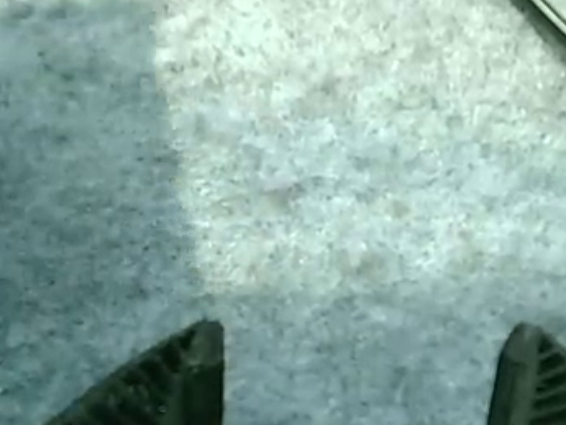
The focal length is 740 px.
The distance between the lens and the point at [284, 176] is 14.2 cm.
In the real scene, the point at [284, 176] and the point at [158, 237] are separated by 2.7 cm, point to point.
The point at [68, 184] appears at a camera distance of 14.2 cm.
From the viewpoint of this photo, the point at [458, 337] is 13.7 cm away.
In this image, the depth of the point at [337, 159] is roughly 14.2 cm.
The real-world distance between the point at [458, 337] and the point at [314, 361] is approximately 2.7 cm.
